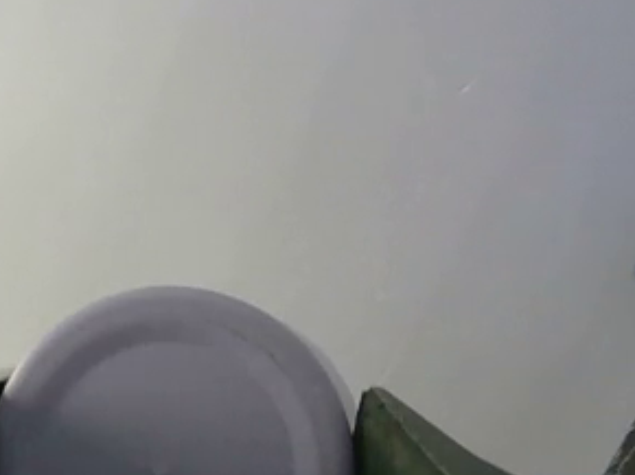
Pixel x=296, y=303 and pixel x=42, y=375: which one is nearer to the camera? pixel x=42, y=375
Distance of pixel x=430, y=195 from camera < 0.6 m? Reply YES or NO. NO
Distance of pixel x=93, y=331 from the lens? 0.136 m
